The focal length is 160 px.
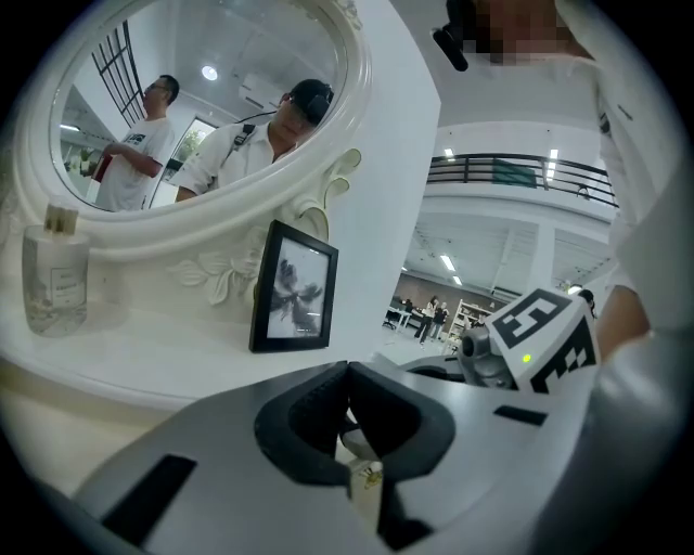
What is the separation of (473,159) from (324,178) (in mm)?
3452

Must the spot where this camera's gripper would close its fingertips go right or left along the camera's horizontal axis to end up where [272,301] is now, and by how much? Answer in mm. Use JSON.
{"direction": "left", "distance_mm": 92}

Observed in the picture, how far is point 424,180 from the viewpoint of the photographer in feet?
1.818

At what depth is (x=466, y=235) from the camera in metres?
2.758

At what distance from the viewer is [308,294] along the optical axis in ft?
0.723

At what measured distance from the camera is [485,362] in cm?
10.1

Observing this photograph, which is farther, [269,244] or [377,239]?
[377,239]

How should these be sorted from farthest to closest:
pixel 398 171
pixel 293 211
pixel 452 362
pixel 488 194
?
pixel 488 194
pixel 398 171
pixel 293 211
pixel 452 362

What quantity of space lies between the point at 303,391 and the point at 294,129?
310 mm

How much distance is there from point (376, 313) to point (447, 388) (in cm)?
45.6

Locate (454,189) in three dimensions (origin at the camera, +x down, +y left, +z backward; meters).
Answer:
(-1.355, -1.641, -2.012)

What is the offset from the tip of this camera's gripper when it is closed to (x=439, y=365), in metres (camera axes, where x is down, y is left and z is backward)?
(0.033, -0.085, -0.028)

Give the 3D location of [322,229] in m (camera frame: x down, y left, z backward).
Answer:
(-0.080, 0.037, -0.253)

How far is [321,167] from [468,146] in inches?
201.18

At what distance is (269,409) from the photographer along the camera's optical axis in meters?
0.049

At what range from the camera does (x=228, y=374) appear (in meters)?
0.115

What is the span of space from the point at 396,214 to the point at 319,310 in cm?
36.8

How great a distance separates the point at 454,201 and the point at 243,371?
289.4 centimetres

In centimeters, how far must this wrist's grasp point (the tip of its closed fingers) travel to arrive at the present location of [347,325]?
29.3

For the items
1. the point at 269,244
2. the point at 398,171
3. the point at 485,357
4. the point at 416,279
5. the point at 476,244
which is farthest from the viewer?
the point at 416,279

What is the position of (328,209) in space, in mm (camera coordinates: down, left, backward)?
(-118, 30, -265)

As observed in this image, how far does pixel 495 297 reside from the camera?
411.4 centimetres

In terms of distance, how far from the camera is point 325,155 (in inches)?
8.21

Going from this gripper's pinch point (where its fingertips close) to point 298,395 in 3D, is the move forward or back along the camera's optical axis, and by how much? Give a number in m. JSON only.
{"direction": "back", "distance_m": 0.049}

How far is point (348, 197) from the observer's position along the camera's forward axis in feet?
0.976

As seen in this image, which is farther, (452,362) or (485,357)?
(452,362)

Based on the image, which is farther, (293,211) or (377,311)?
(377,311)
